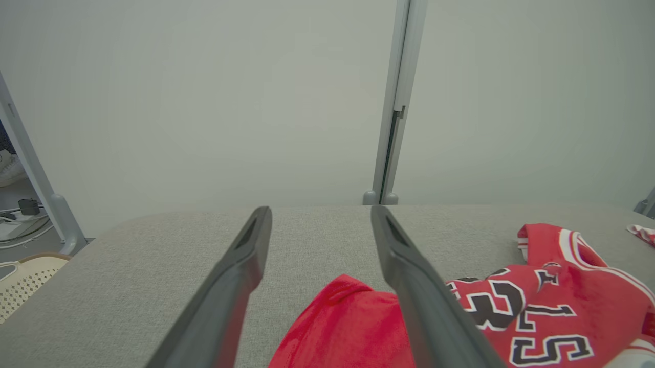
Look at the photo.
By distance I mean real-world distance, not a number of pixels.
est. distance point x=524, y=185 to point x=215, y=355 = 40.0 inches
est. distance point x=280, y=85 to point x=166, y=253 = 19.1 inches
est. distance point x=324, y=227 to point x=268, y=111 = 16.4 inches
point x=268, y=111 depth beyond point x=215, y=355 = 24.3 inches
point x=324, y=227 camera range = 15.8 inches
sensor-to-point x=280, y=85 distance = 25.4 inches
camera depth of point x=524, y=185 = 31.9 inches
